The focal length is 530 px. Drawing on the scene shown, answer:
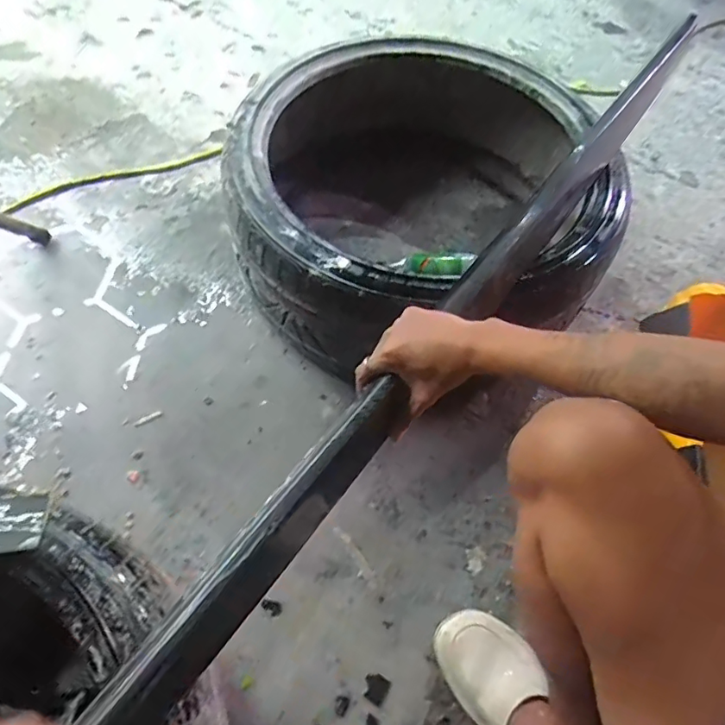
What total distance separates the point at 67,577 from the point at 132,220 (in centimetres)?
76.6

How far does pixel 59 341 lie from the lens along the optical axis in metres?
0.900

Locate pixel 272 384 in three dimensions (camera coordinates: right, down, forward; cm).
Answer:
(-14.8, 3.6, 86.8)

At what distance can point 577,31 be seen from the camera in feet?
5.114

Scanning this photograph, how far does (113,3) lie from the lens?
1.443m

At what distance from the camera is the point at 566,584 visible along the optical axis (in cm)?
36.3

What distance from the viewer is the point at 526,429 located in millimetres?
407

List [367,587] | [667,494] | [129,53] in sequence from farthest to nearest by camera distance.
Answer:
[129,53], [367,587], [667,494]

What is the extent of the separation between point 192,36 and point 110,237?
2.453 feet

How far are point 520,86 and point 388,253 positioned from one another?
0.373m

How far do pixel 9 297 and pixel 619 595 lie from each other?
1.027m

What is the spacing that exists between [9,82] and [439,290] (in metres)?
1.224

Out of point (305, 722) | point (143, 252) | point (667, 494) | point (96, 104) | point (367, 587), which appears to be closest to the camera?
point (667, 494)

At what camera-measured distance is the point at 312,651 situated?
67.4cm

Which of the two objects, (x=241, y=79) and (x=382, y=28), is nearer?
(x=241, y=79)

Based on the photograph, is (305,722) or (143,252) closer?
(305,722)

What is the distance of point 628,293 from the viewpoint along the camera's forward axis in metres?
1.006

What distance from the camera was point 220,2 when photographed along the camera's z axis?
1541 mm

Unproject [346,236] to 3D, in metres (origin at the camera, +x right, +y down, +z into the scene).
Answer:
(-0.033, -0.257, 1.080)

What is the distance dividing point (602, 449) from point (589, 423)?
22 mm

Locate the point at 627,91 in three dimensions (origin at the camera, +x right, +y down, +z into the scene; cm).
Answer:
(38.7, -39.4, 76.9)

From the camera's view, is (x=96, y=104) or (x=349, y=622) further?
(x=96, y=104)

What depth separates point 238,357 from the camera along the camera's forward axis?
897 mm
